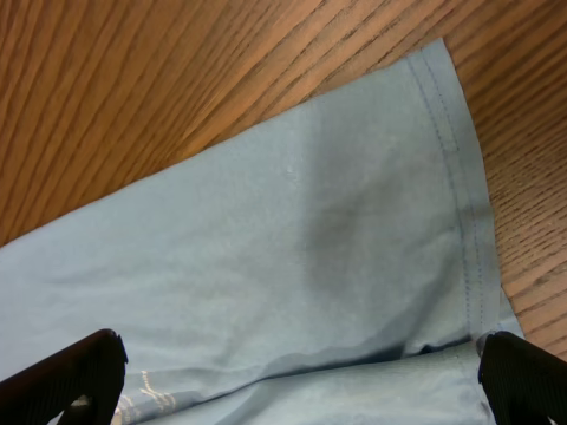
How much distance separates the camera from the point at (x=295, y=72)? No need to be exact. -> 7 inches.
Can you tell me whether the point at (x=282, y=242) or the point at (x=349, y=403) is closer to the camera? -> The point at (x=282, y=242).
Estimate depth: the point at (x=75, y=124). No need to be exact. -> 9 inches.
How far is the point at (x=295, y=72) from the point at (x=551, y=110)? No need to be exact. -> 4 inches.
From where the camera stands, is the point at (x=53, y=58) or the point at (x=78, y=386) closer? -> The point at (x=78, y=386).
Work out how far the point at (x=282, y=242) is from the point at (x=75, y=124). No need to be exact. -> 6 inches.
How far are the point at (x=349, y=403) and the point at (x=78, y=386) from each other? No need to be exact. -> 8 inches.
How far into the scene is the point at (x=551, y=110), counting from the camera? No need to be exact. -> 6 inches.
